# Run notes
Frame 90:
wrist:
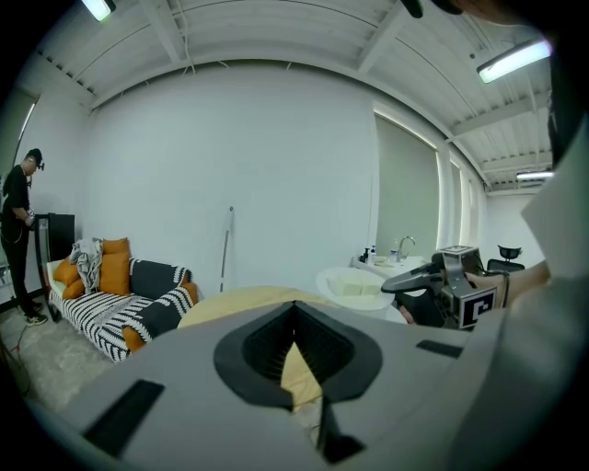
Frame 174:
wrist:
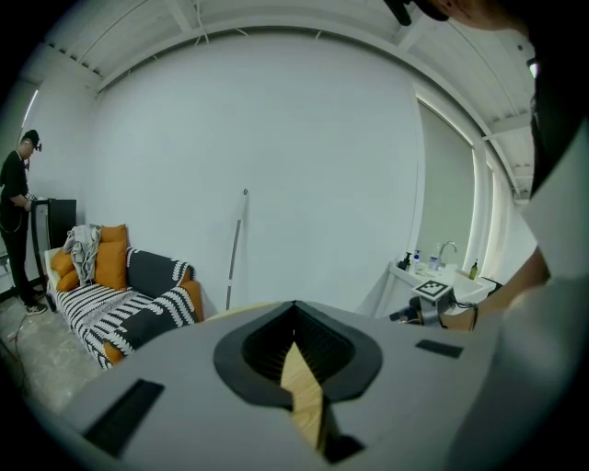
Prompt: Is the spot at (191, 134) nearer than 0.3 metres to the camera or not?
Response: no

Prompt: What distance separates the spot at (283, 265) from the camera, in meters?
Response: approximately 0.820 metres

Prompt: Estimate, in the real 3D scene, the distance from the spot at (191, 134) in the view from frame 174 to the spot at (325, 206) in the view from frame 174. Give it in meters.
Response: approximately 0.978 metres

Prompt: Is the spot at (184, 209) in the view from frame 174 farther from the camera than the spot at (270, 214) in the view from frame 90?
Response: no

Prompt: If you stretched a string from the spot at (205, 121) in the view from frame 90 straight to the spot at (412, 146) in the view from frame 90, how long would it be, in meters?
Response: approximately 2.280 metres

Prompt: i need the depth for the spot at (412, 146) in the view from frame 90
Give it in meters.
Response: approximately 1.261 metres

